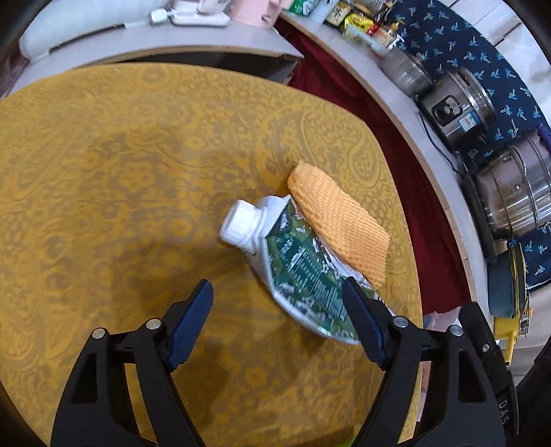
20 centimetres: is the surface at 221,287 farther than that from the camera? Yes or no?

no

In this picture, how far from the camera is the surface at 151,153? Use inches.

6 inches

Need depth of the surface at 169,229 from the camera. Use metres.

0.13 metres

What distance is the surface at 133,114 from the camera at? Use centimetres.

14 centimetres

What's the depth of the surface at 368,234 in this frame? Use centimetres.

19 centimetres

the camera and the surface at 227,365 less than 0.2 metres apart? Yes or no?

yes

